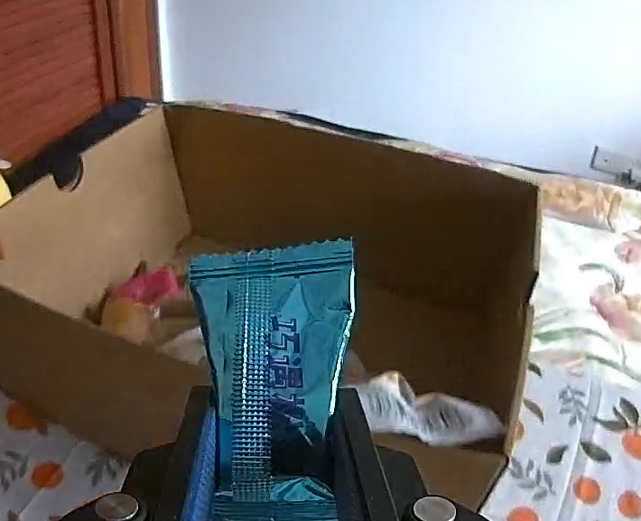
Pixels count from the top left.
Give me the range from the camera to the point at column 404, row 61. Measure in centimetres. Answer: That's 193.9cm.
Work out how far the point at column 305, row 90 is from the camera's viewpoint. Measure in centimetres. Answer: About 214.1cm from the camera.
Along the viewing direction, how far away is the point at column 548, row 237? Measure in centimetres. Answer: It's 105.1cm away.
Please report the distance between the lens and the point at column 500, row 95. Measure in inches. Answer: The depth is 73.9in.
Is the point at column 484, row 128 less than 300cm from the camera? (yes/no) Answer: yes
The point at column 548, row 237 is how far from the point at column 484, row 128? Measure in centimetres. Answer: Looks like 102.9cm.
